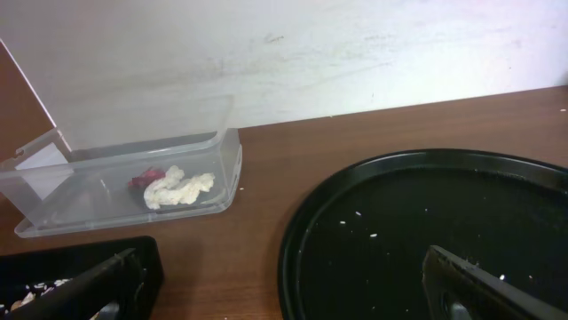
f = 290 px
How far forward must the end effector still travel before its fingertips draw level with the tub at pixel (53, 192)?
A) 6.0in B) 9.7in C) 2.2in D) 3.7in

B

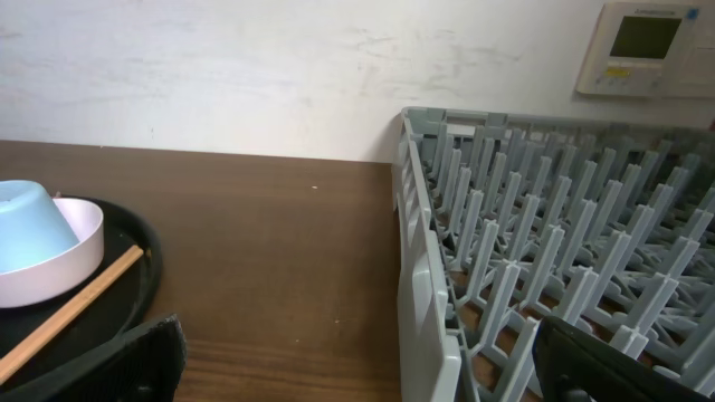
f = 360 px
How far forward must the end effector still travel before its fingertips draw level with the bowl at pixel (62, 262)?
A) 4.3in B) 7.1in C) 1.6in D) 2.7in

B

